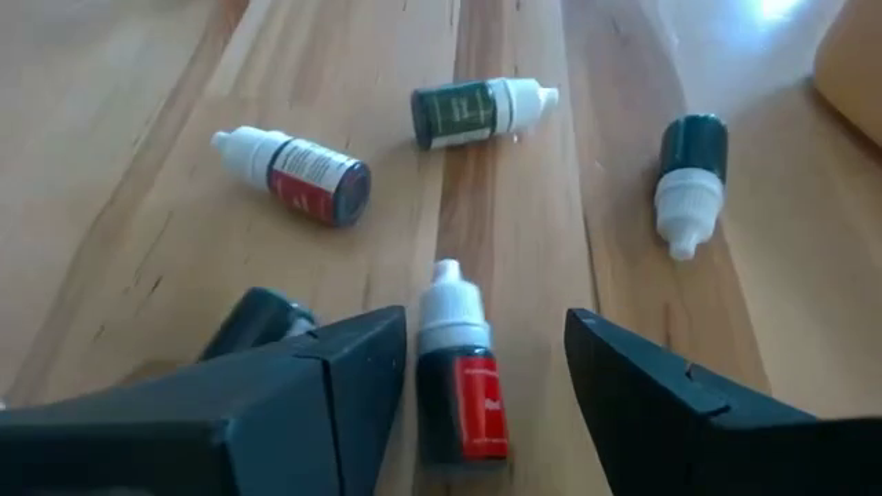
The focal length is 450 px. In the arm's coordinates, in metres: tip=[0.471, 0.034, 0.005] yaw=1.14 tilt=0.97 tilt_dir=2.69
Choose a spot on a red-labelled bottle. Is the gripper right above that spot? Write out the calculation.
Red-labelled bottle: at (458, 375)
Spot straight below the gripper: (491, 326)
Offset right in the image ≈ -0.009 m
Offset up in the image ≈ -0.014 m
Image right, in the arm's axes = (cos(yaw), sin(yaw)) = (cos(1.14), sin(1.14)) = (0.418, 0.909)
Image up, in the arm's axes = (-sin(yaw), cos(yaw)) = (-0.909, 0.418)
Move = offset right * image right + offset up * image up = -0.009 * (0.418, 0.909) + (-0.014) * (-0.909, 0.418) = (0.009, -0.014) m
New position = tip + move = (0.471, 0.034) + (0.009, -0.014) = (0.480, 0.020) m
Distance to move = sqrt(0.009^2 + (-0.014)^2) = 0.017 m
Lined up (within 0.02 m)? 0.017 < 0.02, so yes
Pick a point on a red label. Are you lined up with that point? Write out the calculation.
Red label: at (296, 171)
Spot straight below the gripper: (491, 326)
Offset right in the image ≈ -0.052 m
Offset up in the image ≈ 0.039 m
Image right, in the arm's axes = (cos(yaw), sin(yaw)) = (cos(1.14), sin(1.14)) = (0.418, 0.909)
Image up, in the arm's axes = (-sin(yaw), cos(yaw)) = (-0.909, 0.418)
Move = offset right * image right + offset up * image up = -0.052 * (0.418, 0.909) + 0.039 * (-0.909, 0.418) = (-0.057, -0.031) m
New position = tip + move = (0.471, 0.034) + (-0.057, -0.031) = (0.414, 0.003) m
Distance to move = sqrt((-0.057)^2 + (-0.031)^2) = 0.065 m
Lined up (within 0.02 m)? 0.065 >= 0.02, so no
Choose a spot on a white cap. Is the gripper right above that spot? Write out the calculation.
White cap: at (688, 181)
Spot straight below the gripper: (491, 326)
Offset right in the image ≈ 0.060 m
Offset up in the image ≈ 0.043 m
Image right, in the arm's axes = (cos(yaw), sin(yaw)) = (cos(1.14), sin(1.14)) = (0.418, 0.909)
Image up, in the arm's axes = (-sin(yaw), cos(yaw)) = (-0.909, 0.418)
Move = offset right * image right + offset up * image up = 0.060 * (0.418, 0.909) + 0.043 * (-0.909, 0.418) = (-0.014, 0.073) m
New position = tip + move = (0.471, 0.034) + (-0.014, 0.073) = (0.457, 0.107) m
Distance to move = sqrt((-0.014)^2 + 0.073^2) = 0.074 m
Lined up (within 0.02 m)? 0.074 >= 0.02, so no
